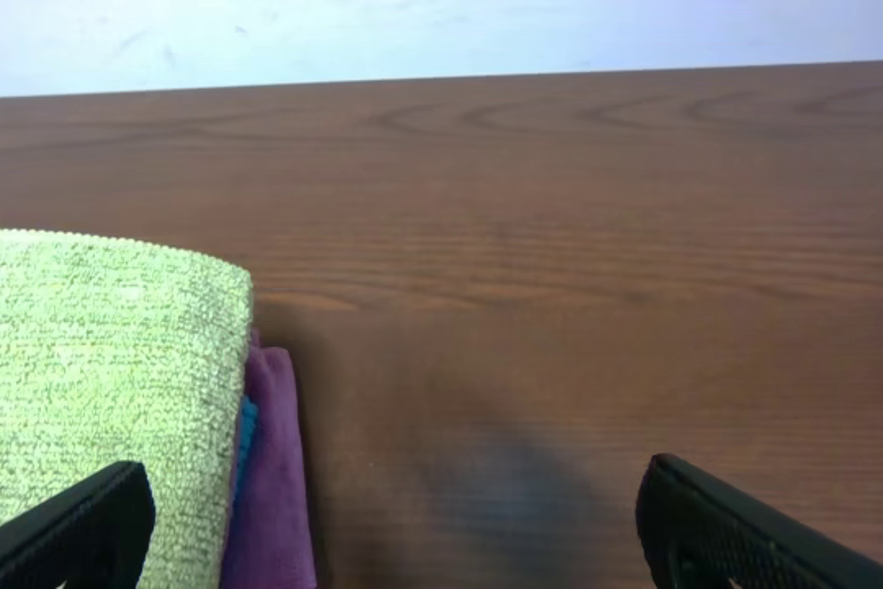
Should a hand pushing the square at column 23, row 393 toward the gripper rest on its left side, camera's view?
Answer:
yes
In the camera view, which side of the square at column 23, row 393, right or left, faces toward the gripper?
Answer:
right
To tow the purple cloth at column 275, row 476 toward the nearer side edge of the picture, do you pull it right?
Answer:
no
